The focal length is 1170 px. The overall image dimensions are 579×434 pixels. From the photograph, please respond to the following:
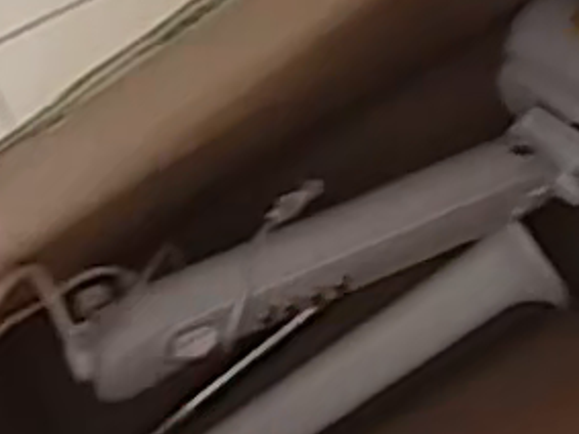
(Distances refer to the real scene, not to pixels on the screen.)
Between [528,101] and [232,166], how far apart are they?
0.216 meters

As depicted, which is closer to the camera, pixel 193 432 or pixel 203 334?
pixel 203 334

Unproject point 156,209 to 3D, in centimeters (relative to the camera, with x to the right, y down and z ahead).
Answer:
(-9.3, -0.5, 82.9)

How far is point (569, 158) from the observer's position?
780 mm

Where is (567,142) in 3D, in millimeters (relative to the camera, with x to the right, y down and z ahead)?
(186, -50, 783)

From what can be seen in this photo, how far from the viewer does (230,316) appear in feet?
2.441

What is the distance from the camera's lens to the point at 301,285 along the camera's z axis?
2.519 ft

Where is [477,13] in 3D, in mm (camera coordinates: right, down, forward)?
(135, -146, 849)

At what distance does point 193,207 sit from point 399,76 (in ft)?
0.584

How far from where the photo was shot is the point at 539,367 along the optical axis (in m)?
0.756

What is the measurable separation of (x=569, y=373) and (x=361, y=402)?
17.9 cm

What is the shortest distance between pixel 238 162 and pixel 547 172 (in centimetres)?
21.9

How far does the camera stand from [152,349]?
2.492 feet

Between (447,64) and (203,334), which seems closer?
(203,334)

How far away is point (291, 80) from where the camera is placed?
85.7 cm

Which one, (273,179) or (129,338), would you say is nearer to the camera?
(129,338)

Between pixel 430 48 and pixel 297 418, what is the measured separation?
11.34 inches

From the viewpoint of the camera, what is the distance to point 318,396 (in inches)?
34.07

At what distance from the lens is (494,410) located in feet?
2.407

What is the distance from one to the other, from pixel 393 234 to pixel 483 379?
115 mm

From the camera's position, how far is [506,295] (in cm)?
82.7
